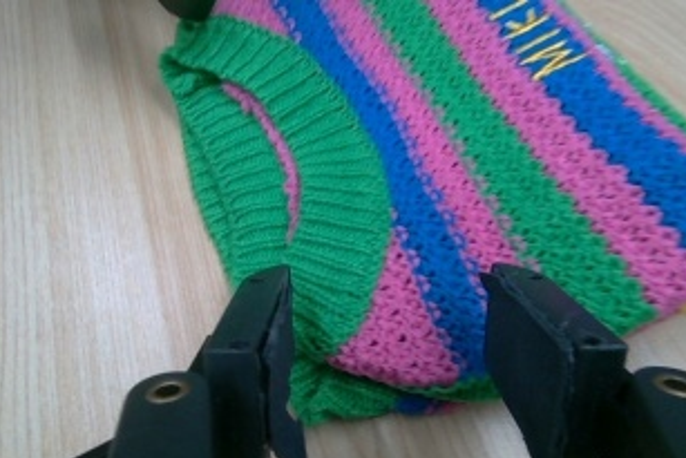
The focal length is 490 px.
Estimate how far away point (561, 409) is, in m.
0.07
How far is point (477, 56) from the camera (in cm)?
14.4
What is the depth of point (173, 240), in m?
0.14
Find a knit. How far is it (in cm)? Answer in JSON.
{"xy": [427, 139], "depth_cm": 13.6}
